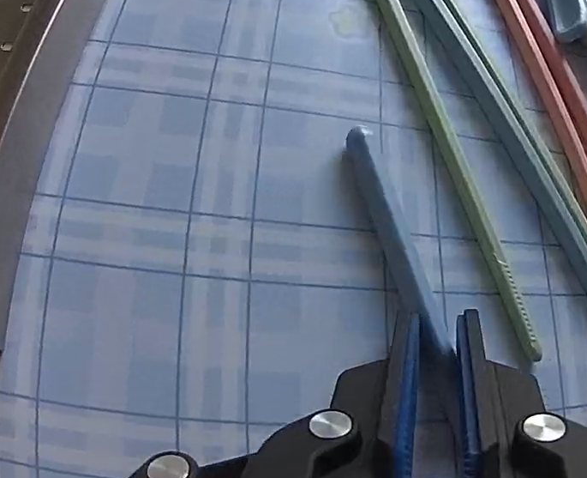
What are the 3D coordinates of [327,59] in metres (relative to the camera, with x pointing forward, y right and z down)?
(0.158, 0.009, -0.055)

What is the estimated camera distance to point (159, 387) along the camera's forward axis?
0.119m

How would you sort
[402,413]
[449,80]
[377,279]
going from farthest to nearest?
[449,80], [377,279], [402,413]

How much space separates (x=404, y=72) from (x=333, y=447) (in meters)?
0.125

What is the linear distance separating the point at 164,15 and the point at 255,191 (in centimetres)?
6.7

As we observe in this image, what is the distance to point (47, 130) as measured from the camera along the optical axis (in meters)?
0.129

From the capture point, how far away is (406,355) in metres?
0.100

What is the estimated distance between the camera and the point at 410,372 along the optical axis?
9.5cm

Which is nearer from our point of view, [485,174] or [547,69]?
[485,174]

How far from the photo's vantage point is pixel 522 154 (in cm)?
15.2

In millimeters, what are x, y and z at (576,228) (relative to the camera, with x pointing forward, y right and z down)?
(144, 86, -2)

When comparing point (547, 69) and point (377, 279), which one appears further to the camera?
point (547, 69)

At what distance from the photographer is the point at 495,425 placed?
0.251 feet

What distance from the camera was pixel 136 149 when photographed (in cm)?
13.7

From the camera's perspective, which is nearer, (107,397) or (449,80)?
(107,397)

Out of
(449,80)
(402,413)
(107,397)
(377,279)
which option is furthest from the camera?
(449,80)

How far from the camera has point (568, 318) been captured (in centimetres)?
13.9

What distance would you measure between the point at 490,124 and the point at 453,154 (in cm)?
2.3

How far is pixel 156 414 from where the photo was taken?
0.381 feet

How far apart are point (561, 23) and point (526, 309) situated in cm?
11.6

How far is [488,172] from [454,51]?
0.045 meters

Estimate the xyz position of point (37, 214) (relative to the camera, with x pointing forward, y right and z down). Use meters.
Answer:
(0.127, -0.068, -0.005)
